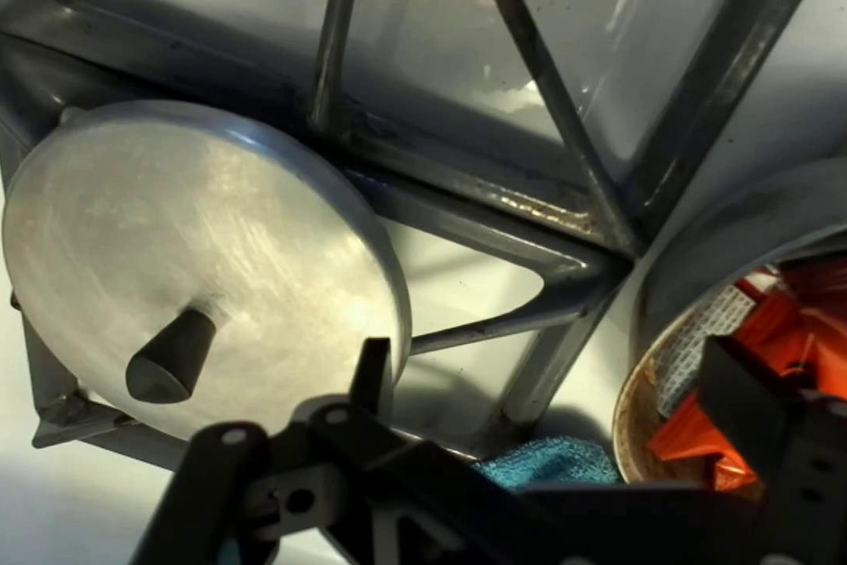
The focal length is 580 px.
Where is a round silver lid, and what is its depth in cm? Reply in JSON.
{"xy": [249, 235], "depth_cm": 19.5}
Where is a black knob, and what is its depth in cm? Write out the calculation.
Location: (170, 357)
Opposite edges: (150, 402), (188, 308)
Apparent size = √((188 − 150)² + (402 − 308)²) = 101 px
True size ≈ 3.6 cm
Depth = focal length × true size ÷ apparent size = 580 × 3.6 ÷ 101 = 20.7 cm
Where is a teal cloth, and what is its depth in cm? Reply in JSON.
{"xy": [554, 461], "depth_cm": 26.1}
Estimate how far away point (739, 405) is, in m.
0.139
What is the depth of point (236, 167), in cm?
18.3
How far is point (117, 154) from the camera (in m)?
0.186
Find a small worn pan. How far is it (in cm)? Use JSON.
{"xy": [637, 417], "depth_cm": 20.0}
